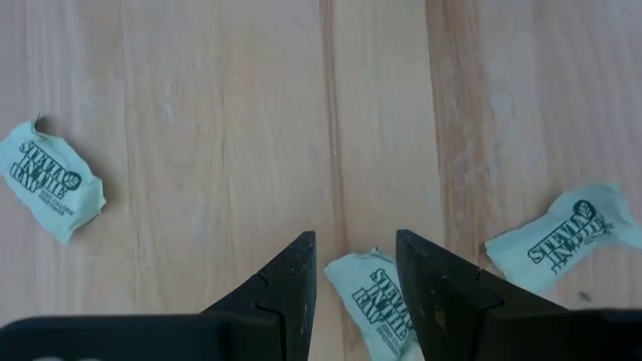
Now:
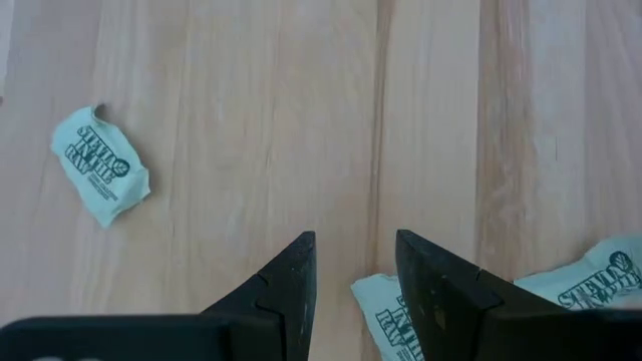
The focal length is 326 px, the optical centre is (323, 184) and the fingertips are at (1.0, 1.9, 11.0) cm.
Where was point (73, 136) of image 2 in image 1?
[15, 154]
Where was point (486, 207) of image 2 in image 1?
[449, 173]
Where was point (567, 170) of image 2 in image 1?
[526, 126]
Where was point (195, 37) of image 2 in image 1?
[132, 36]
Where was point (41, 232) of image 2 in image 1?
out of view
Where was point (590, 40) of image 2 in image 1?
out of view
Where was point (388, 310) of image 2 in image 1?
[363, 288]
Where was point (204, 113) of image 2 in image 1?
[152, 114]
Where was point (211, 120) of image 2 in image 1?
[160, 120]
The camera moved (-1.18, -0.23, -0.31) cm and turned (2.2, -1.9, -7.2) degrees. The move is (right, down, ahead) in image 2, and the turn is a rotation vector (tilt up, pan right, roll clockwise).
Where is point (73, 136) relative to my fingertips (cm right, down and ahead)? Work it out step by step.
In image 1: (15, 154)
Lens distortion: small
With the camera's turn undone = (15, 154) rotated by (-2.2, 1.9, 7.2) degrees = (41, 131)
Parallax in x = 41 − 73 = -32 px
Pixels from centre = 41 − 323 = -282 px
Depth = (focal length × move right − pixels from centre × move ahead) ÷ parallax = (326 × (-1.18) − (-282) × (-0.31)) ÷ (-32) = (-384.68 − 87.42) ÷ (-32) = -472.1 ÷ (-32) = 14.8 cm
Right of the camera ≈ -11.5 cm
Down from the camera ≈ -2.2 cm
Offset = (right, down, depth) − fingertips = (-11.5, -2.2, 14.8) − (1.0, 1.9, 11.0) = (-12.5, -4.1, 3.8) cm
Between the fingers? no
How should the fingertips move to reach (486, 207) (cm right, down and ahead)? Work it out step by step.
In image 1: (449, 173)
Lens distortion: small
With the camera's turn undone = (449, 173) rotated by (-2.2, 1.9, 7.2) degrees = (461, 202)
Parallax in x = 461 − 486 = -25 px
Pixels from centre = 461 − 323 = 138 px
Depth = (focal length × move right − pixels from centre × move ahead) ÷ parallax = (326 × (-1.18) − 138 × (-0.31)) ÷ (-25) = (-384.68 − (-42.78)) ÷ (-25) = -341.9 ÷ (-25) = 13.7 cm
Right of the camera = (x − centre x) × depth ÷ focal length = (486 − 323) × 13.7 ÷ 326 = 6.8 cm
Down from the camera = (y − centre y) × depth ÷ focal length = (207 − 184) × 13.7 ÷ 326 = 1.0 cm
Offset = (right, down, depth) − fingertips = (6.8, 1.0, 13.7) − (1.0, 1.9, 11.0) = (5.8, -0.9, 2.7) cm
Between the fingers? no
